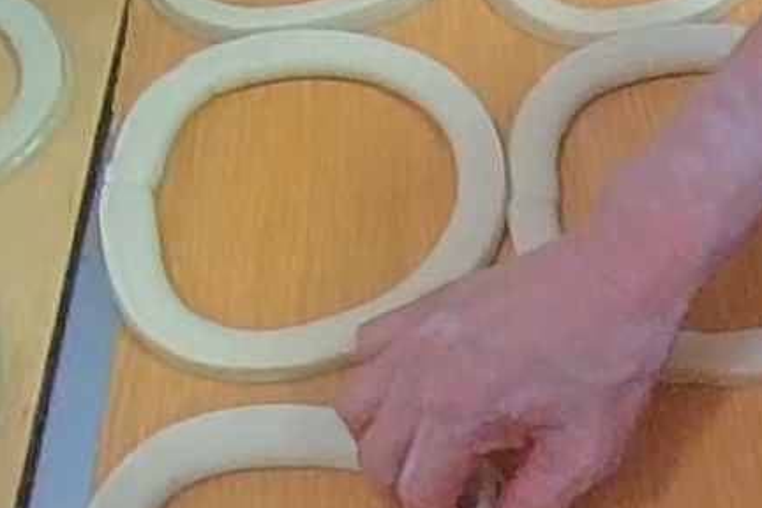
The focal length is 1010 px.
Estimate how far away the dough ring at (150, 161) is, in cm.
46.3
